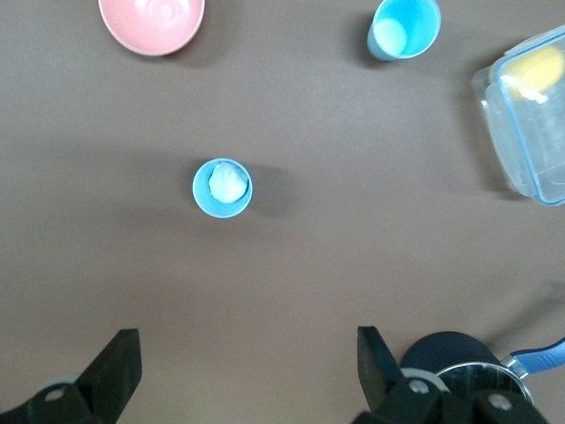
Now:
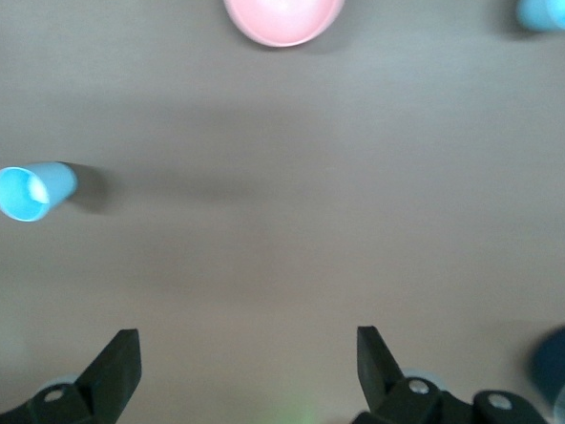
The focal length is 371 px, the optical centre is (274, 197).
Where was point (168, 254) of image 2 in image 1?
[46, 256]
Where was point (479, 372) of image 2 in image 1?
[354, 386]
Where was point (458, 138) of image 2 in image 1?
[321, 152]
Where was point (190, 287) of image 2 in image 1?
[67, 293]
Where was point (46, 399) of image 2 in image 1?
on the gripper
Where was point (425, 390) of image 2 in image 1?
on the gripper
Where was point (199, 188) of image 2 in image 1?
[80, 190]
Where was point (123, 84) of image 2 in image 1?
[7, 83]
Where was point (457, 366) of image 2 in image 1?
[333, 379]
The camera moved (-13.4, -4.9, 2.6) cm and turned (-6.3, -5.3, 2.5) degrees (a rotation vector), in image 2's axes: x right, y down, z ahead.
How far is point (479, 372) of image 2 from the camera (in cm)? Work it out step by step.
In image 1: (354, 386)
Lens distortion: small
Without the rotation = (354, 386) rotated by (6.3, 5.3, -2.5) degrees = (393, 337)
Parallax in x = 393 − 479 = -86 px
Pixels from centre = 393 − 274 = 119 px
Depth = (focal length × move right − pixels from centre × move ahead) ÷ parallax = (371 × (-13.4) − 119 × 2.6) ÷ (-86) = (-4971.4 − 309.4) ÷ (-86) = -5280.8 ÷ (-86) = 61.4 cm
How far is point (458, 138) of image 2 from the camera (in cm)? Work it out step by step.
In image 1: (321, 152)
Lens distortion: small
Without the rotation = (321, 152) rotated by (6.3, 5.3, -2.5) degrees = (355, 106)
Parallax in x = 355 − 458 = -103 px
Pixels from centre = 355 − 274 = 81 px
Depth = (focal length × move right − pixels from centre × move ahead) ÷ parallax = (371 × (-13.4) − 81 × 2.6) ÷ (-103) = (-4971.4 − 210.6) ÷ (-103) = -5182 ÷ (-103) = 50.3 cm
